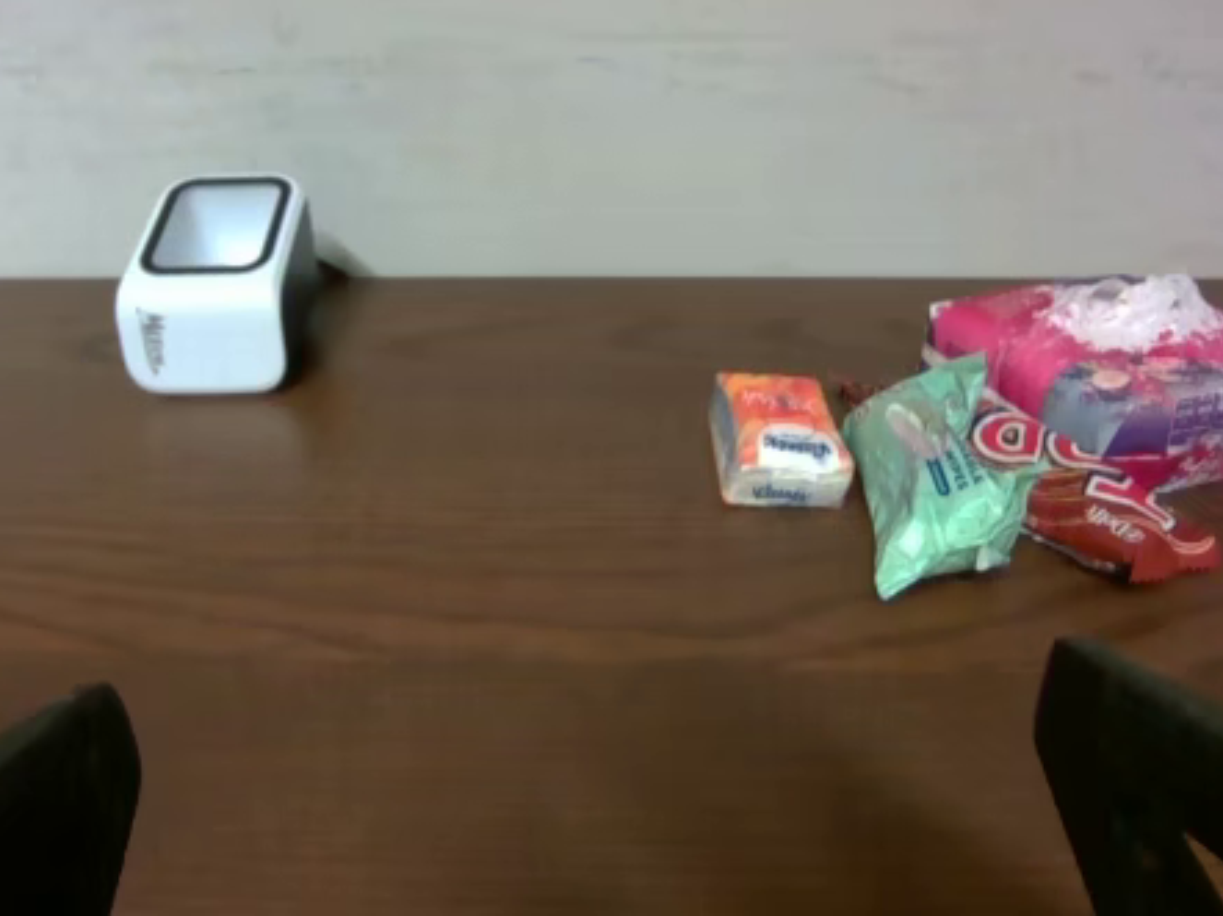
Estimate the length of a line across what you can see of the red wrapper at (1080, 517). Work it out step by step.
True size: about 3.9 cm
Edges: (1062, 549), (1111, 465)
Apparent size = sqrt((1111 - 1062)^2 + (549 - 465)^2) = 97 px
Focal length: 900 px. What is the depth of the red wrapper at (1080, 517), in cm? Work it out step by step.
Depth = focal length * true size / apparent size = 900 * 3.9 / 97 = 36.2 cm
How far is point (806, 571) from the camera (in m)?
0.359
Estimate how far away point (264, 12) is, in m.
0.518
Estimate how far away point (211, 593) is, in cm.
35.3
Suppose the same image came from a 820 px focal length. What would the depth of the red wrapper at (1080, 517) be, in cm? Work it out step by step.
Depth = focal length * true size / apparent size = 820 * 3.9 / 97 = 33.0 cm
